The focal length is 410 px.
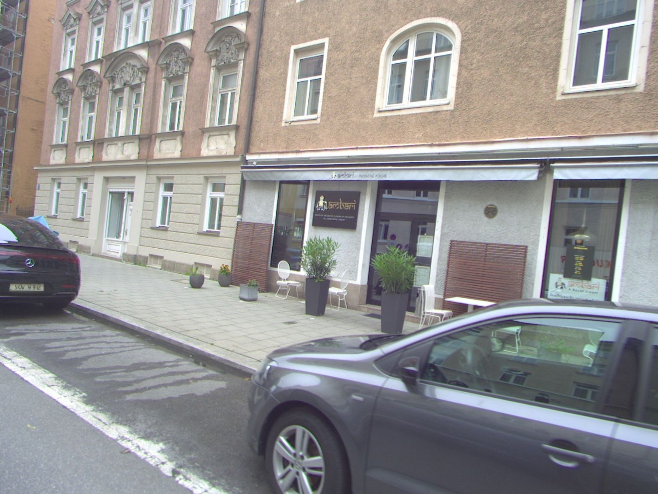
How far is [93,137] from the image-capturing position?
60.0ft

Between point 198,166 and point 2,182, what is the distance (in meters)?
15.8

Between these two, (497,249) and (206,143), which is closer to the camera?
(497,249)

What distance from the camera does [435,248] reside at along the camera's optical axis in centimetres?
888

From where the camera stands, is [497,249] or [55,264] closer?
[55,264]

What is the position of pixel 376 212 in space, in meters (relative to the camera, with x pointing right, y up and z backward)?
(1.21, 0.84, -10.21)

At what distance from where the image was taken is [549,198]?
7.61 meters

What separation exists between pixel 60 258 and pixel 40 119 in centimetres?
2243

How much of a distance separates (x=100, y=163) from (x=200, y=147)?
243 inches

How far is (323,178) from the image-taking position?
1041cm

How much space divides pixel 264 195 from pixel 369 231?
3702 mm

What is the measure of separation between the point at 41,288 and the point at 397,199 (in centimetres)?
919

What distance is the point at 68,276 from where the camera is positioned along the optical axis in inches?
262

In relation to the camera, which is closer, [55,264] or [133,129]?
[55,264]

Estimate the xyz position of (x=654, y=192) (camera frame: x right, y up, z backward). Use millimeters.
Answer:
(5515, 887, -6673)

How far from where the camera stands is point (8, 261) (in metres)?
6.02

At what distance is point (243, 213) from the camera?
12.4 metres

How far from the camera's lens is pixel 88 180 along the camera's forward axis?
18.7 meters

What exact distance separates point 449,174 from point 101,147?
15.4m

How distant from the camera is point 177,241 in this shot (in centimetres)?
1429

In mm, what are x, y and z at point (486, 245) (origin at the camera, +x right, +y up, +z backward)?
(3154, 23, -7981)

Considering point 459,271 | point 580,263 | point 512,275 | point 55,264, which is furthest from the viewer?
point 459,271

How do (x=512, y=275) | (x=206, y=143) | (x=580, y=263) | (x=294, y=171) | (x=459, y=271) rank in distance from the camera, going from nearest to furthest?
1. (x=580, y=263)
2. (x=512, y=275)
3. (x=459, y=271)
4. (x=294, y=171)
5. (x=206, y=143)
